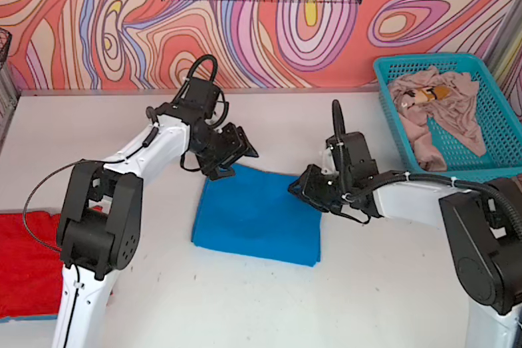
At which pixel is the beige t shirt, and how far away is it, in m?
(450, 99), 1.177 m
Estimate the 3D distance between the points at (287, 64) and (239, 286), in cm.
58.2
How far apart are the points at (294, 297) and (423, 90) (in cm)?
59.7
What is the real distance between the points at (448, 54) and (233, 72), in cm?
53.4
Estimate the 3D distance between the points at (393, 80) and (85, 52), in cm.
75.3
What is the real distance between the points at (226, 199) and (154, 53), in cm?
42.7
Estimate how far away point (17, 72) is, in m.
1.234
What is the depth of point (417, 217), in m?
0.673
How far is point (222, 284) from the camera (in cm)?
92.0
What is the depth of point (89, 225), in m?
0.621
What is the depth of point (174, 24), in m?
1.134
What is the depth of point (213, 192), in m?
1.007
